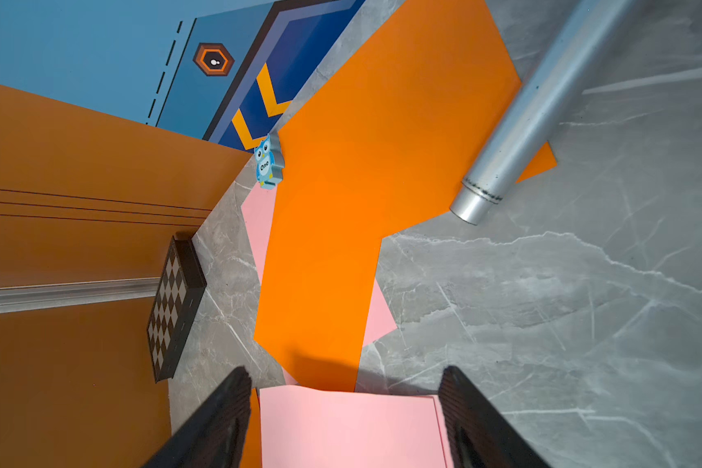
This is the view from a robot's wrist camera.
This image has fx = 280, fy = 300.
Suppose the silver metal tube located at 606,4 is rotated so it points at the blue owl block located at 268,156. Does it then point left or right in the camera's view?
[1] left [2] right
[1]

To slide the blue owl block located at 268,156 until it touches the silver metal tube, which way, left or right, must the blue owl block located at 268,156 be pushed as seen in the image?
[1] right [2] left
[1]

If the camera's view of one object were obstructed by the other after lining them up, which would be doing the obstructing, the silver metal tube or the blue owl block located at 268,156?
[1] the silver metal tube [2] the blue owl block
[1]

Scanning the photo bottom row first and moving up, which gets encountered earlier, the blue owl block located at 268,156 or the silver metal tube?
[1] the blue owl block [2] the silver metal tube
[1]

